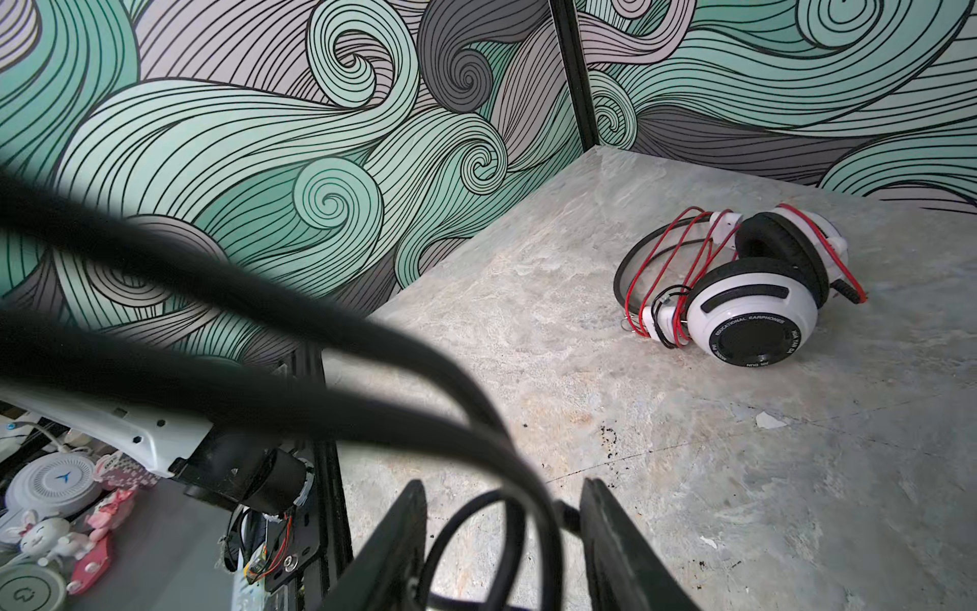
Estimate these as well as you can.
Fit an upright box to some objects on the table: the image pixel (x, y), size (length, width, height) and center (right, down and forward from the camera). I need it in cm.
1. white and black headphones: [755, 287]; [24.2, 17.6, 10.0]; [23.0, -4.0, 37.6] cm

